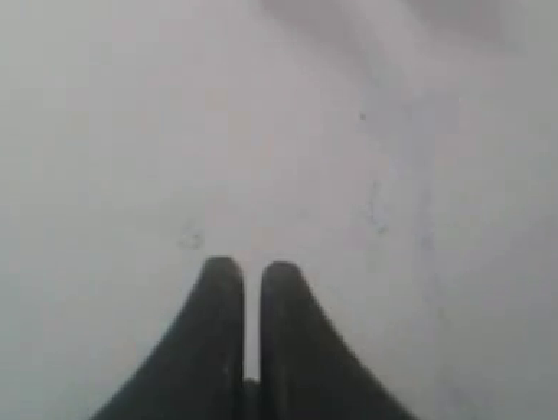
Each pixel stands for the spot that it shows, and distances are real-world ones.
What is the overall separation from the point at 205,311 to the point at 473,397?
112 mm

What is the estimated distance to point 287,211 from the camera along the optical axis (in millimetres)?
188

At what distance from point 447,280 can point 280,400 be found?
0.112m

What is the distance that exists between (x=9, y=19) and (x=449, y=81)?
120mm

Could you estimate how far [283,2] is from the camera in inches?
7.14

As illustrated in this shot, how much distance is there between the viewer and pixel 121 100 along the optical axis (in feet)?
0.622

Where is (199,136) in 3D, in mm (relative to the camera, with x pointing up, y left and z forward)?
(20, 21, 188)

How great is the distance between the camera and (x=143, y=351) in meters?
0.198

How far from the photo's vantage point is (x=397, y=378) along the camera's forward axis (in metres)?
0.191

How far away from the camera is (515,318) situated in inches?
7.29

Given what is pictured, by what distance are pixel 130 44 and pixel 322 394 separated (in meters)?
0.132

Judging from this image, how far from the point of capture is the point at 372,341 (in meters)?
0.191

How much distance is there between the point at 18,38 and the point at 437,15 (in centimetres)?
11.3

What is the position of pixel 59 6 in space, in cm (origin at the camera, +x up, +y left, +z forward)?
(5.5, 6.0, 18.8)

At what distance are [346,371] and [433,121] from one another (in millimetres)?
108

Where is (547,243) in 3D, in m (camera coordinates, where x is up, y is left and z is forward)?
(-0.008, -0.066, 0.182)

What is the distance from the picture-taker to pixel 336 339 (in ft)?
0.311

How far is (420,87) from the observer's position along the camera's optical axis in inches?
7.10
